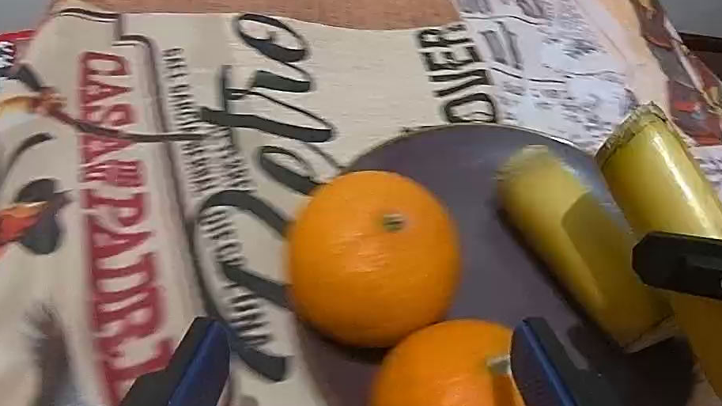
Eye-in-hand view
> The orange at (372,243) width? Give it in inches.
around 2.4in
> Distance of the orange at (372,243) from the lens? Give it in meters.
around 0.163m
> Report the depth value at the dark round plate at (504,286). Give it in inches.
around 8.4in
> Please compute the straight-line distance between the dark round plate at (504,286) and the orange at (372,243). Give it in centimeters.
around 8.3cm
